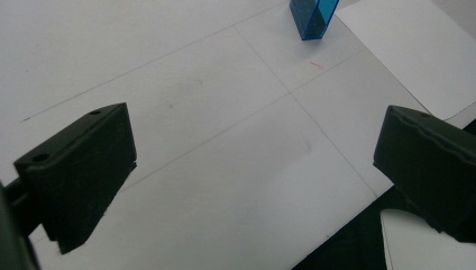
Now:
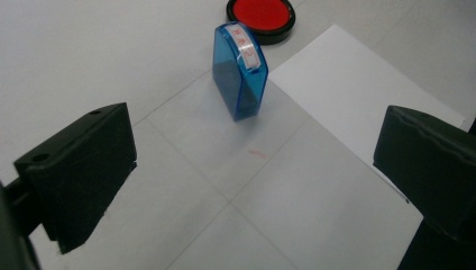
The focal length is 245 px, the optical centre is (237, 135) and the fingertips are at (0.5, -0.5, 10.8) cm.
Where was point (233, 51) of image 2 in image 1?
out of view
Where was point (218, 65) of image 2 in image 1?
out of view
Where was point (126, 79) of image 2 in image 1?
out of view
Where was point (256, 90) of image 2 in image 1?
[326, 14]
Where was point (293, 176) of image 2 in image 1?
[343, 86]
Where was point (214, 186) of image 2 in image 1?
[280, 80]
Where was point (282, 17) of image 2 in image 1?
out of view
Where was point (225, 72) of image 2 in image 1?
[300, 1]
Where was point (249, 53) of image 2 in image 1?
out of view
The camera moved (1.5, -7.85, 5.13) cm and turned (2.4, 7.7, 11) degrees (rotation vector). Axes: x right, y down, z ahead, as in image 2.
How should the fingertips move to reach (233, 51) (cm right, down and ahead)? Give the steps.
In image 1: out of view, so can't triangulate
Estimated depth ≈ 15.2 cm
Right of the camera = (x - centre x) * depth / focal length = (233 - 237) * 15.2 / 245 = -0.2 cm
Down from the camera = (y - centre y) * depth / focal length = (51 - 135) * 15.2 / 245 = -5.2 cm
From the fingertips = (right, down, depth) - fingertips = (-0.2, -5.2, 15.2) - (0.5, -0.5, 10.8) = (-0.7, -4.7, 4.4) cm
Between the fingers? no
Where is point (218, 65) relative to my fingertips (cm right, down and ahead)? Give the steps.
In image 1: out of view, so can't triangulate
Estimated depth ≈ 18.5 cm
Right of the camera = (x - centre x) * depth / focal length = (218 - 237) * 18.5 / 245 = -1.4 cm
Down from the camera = (y - centre y) * depth / focal length = (65 - 135) * 18.5 / 245 = -5.3 cm
From the fingertips = (right, down, depth) - fingertips = (-1.4, -5.3, 18.5) - (0.5, -0.5, 10.8) = (-1.9, -4.8, 7.7) cm
Between the fingers? no
